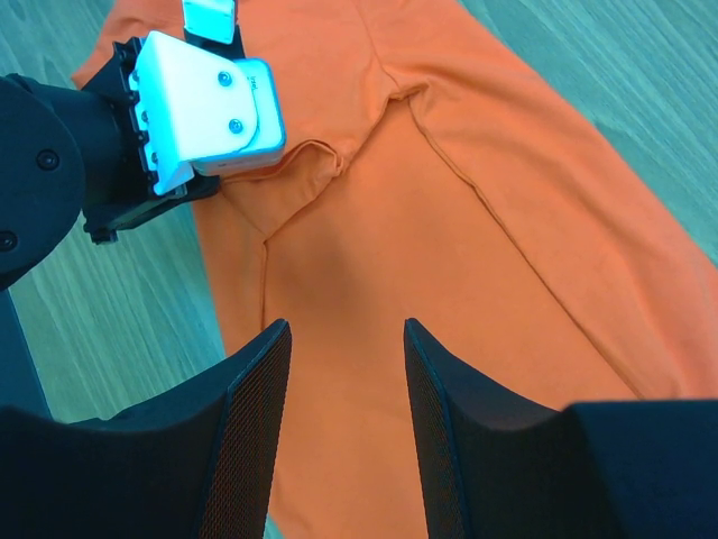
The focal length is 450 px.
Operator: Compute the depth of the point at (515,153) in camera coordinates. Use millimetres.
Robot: The point at (515,153) sits about 317 millimetres away.
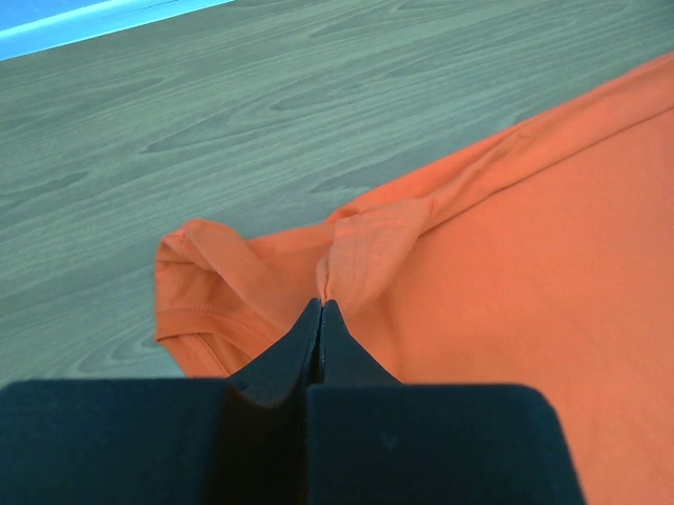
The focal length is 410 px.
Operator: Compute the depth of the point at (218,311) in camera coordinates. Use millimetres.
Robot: The point at (218,311) sits about 312 millimetres away.
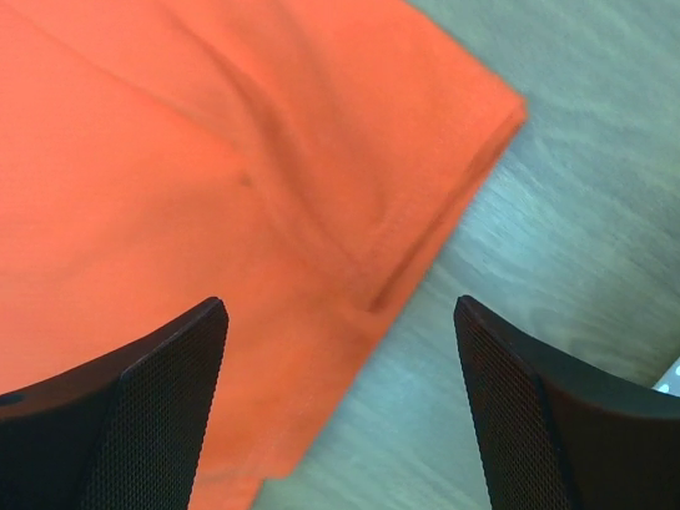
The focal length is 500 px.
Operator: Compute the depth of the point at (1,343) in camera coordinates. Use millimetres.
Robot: The point at (1,343) sits about 244 millimetres away.
